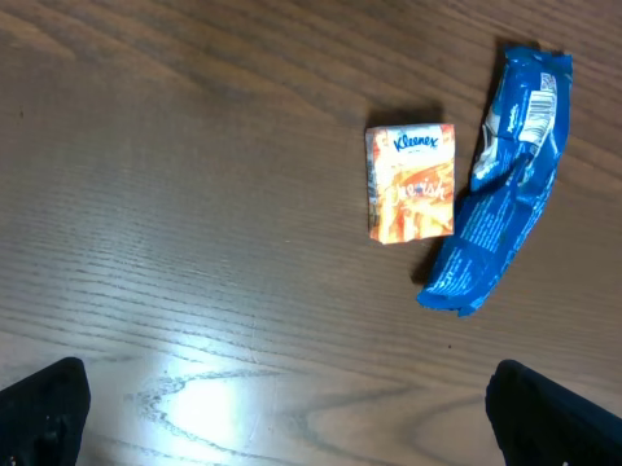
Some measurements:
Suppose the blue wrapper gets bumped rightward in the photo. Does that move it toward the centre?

no

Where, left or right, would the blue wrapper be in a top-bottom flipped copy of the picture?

right

